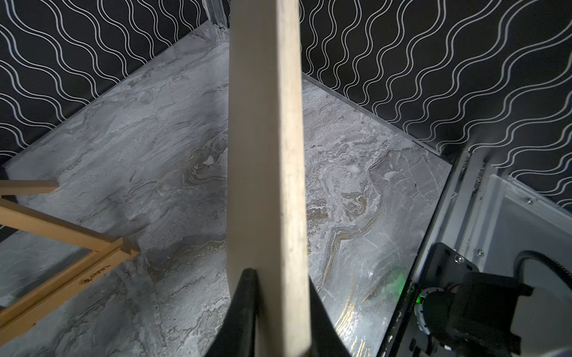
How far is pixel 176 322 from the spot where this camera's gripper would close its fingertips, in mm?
298

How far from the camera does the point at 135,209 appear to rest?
1.161ft

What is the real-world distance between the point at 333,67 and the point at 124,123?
477mm

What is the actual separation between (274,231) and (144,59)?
594mm

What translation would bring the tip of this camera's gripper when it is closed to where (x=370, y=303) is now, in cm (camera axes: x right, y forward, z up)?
(13.5, 21.2, -14.3)

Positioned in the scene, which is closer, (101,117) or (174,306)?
(174,306)

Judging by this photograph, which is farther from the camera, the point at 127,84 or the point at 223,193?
the point at 127,84

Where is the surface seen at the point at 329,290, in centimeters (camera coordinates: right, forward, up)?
(7.4, 31.3, -17.8)

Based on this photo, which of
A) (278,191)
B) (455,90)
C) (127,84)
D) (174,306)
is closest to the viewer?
(278,191)

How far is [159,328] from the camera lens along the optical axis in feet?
0.95

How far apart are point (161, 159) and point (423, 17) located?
0.51 metres

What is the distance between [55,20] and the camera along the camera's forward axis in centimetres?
34.7

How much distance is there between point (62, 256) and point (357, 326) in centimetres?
47.4

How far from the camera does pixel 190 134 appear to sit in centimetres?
41.5

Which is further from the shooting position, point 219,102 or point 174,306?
point 219,102

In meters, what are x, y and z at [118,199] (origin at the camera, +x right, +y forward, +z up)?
(-0.294, 0.361, -0.052)

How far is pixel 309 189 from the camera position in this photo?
37.4cm

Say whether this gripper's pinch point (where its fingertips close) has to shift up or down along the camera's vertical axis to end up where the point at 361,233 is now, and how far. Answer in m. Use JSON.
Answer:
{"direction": "down", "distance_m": 0.054}

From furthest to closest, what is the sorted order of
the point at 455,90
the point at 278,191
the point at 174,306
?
1. the point at 455,90
2. the point at 174,306
3. the point at 278,191

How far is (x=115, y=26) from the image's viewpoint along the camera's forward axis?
1.344ft

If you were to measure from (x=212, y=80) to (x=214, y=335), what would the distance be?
19.62 inches

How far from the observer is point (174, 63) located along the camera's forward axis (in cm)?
49.2

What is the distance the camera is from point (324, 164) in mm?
394

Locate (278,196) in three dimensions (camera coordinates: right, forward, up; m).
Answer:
(-0.001, 0.065, -0.008)

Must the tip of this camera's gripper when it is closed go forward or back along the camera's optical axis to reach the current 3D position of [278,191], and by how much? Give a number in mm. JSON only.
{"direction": "back", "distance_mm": 30}

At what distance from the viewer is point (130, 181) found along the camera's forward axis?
374 mm

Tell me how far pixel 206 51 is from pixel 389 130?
0.47 m
